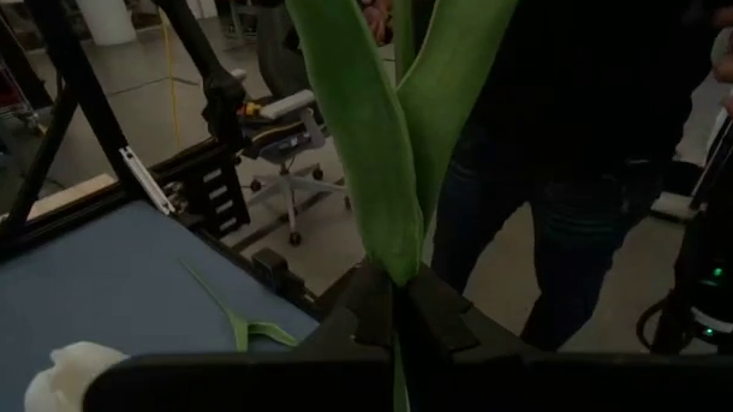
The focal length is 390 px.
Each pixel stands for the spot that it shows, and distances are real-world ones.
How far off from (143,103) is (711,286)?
4.425 metres

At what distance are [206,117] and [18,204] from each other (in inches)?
15.25

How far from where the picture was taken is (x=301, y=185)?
218.2 cm

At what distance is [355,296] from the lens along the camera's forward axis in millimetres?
78

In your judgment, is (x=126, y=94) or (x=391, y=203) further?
(x=126, y=94)

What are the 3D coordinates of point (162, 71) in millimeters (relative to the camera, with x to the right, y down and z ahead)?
(-2377, -1571, 4508)

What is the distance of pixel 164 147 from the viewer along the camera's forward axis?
2972mm

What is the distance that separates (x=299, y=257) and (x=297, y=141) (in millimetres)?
543

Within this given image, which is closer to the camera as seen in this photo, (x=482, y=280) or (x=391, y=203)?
(x=391, y=203)

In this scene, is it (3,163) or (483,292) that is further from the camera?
(3,163)

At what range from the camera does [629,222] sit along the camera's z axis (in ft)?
2.206

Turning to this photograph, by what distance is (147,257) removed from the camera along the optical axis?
624mm

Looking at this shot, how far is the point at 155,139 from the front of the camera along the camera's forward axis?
309.3 cm

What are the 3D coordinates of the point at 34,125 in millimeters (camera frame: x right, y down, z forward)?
(-3040, -737, 3512)

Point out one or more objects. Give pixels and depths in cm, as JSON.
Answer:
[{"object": "office chair", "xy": [292, 121], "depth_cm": 169.1}]

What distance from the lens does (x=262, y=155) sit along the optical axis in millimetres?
1772

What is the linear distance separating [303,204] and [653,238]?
174.4cm

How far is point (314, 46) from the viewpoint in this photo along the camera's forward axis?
0.082m
